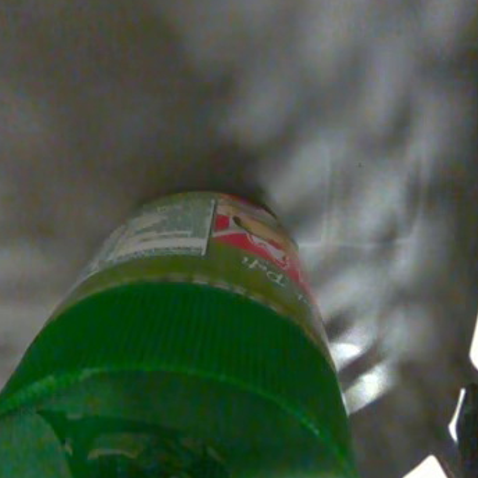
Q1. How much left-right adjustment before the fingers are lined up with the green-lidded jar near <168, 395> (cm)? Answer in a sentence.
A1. The side-to-side move that centers the gripper on the green-lidded jar near <168, 395> is 0.8cm left.

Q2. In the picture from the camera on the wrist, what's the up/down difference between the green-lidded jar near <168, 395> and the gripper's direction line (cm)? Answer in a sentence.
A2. Looking through the wrist camera, the vertical separation between the gripper's forward line and the green-lidded jar near <168, 395> is 2.5cm up.

